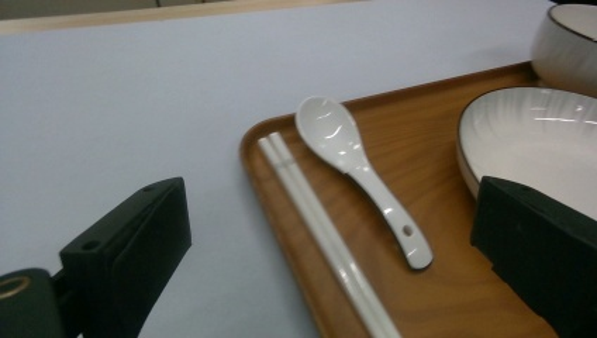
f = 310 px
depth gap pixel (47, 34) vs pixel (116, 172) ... 11 cm
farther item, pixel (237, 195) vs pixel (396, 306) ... pixel (237, 195)
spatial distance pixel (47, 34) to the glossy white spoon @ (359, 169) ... 34 cm
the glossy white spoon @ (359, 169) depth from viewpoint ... 20 cm
